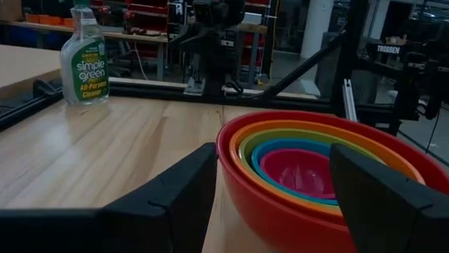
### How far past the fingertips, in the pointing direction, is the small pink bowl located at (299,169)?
224 millimetres.

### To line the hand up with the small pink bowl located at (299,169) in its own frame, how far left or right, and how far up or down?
Right by 50 millimetres; down by 148 millimetres.

